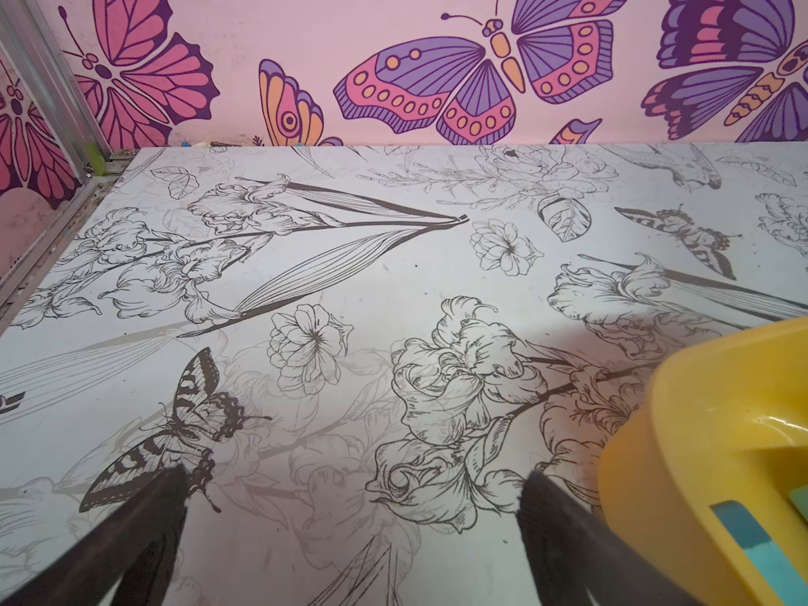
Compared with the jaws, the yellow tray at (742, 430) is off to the right.
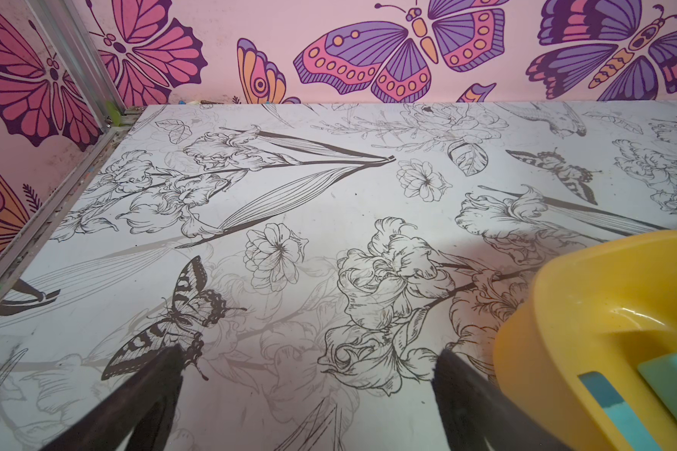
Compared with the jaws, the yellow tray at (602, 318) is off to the right.
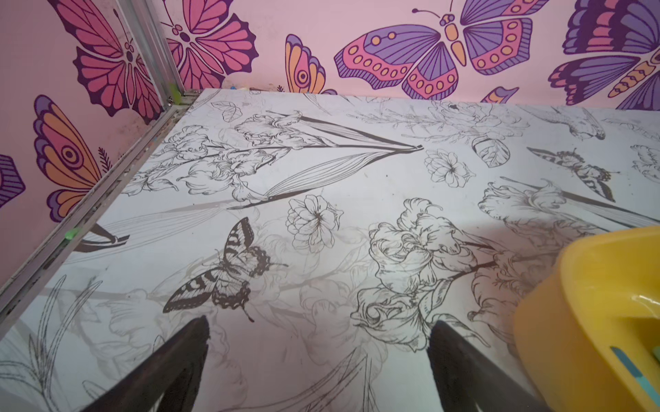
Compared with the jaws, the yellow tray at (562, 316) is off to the right.
